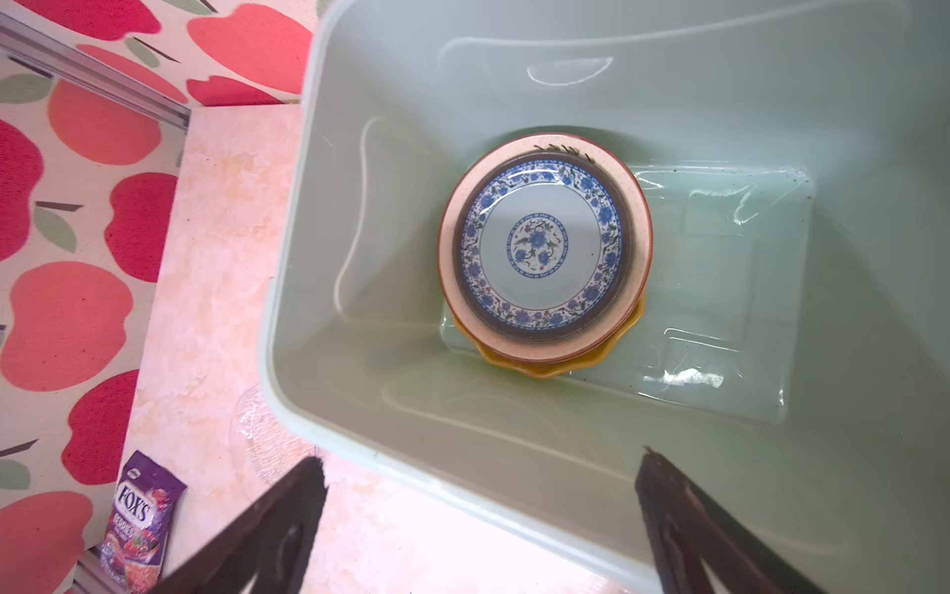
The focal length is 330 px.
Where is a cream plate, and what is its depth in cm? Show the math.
Location: (638, 245)
Opposite edges: (439, 236), (649, 273)
Apparent span = √((649 - 439)² + (273 - 236)²) = 213 px
Real span ≈ 17.6 cm
Distance = focal length · real span / apparent span = 330 · 17.6 / 213 = 27.3 cm
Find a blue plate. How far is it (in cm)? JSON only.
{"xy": [540, 245], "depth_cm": 29.4}
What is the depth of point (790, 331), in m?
0.26
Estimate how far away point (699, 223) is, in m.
0.29
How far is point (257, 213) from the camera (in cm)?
49.3
